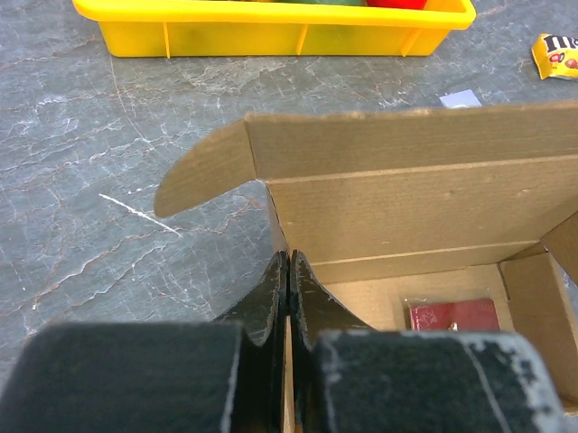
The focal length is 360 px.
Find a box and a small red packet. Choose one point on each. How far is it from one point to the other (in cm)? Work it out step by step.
Box: at (137, 27), depth: about 28.4 cm
Small red packet: at (476, 315), depth: about 27.8 cm
Offset in the image plane: about 35.6 cm
Depth offset = 28.4 - 27.8 = 0.6 cm
Total distance = sqrt(offset in the image plane^2 + depth offset^2) = sqrt(35.6^2 + 0.6^2) = 35.6 cm
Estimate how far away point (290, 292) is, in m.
0.112
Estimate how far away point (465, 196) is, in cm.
18.0
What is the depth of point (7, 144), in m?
0.263
